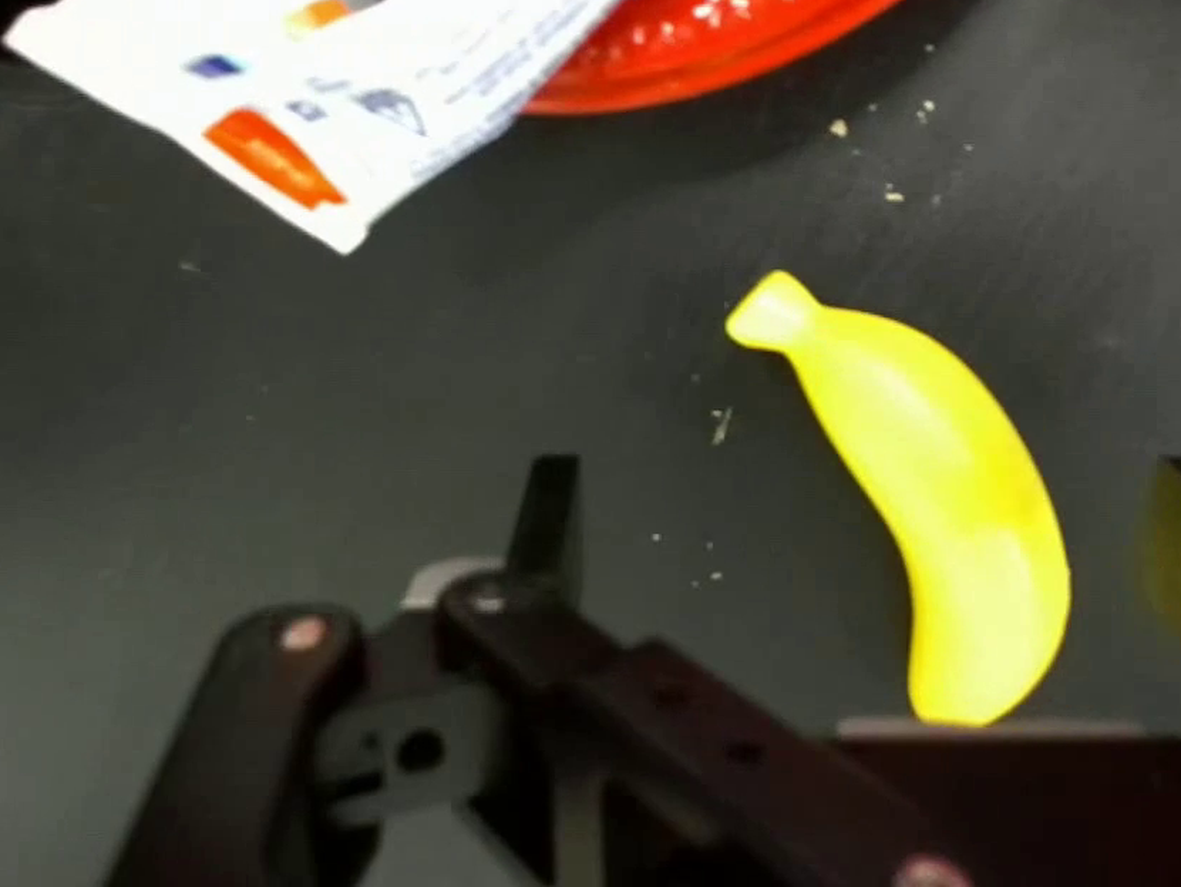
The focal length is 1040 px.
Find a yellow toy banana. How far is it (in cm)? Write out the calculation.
Location: (955, 489)
Edge pixels: (836, 306), (1027, 696)
Span in the image = √((1027 − 836)² + (696 − 306)²) = 434 px
Actual span ≈ 8.5 cm
Depth = focal length × actual span / span in the image = 1040 × 8.5 / 434 = 20.4 cm
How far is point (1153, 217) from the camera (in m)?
0.19
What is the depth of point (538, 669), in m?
0.10
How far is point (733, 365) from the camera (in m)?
0.21
